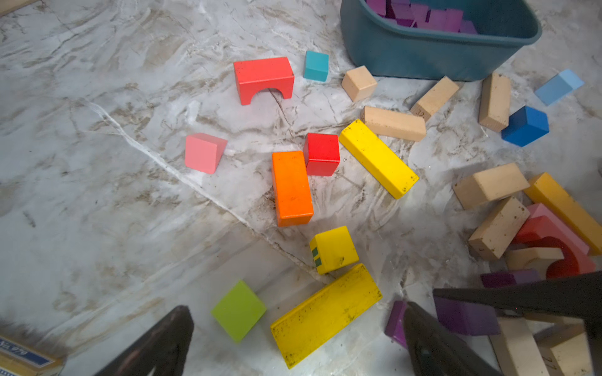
Q: How close are the fingertips to the yellow bar, distance-wise? Measure in cm.
A: Close to 7.6 centimetres.
Q: teleop check: sideways distance from claw to the green block? Measure in cm.
A: 4.3 centimetres to the left, roughly.
Q: What is the projected distance from the fingertips to the green block along the approach direction? Measure in cm.
A: 3.9 centimetres forward.
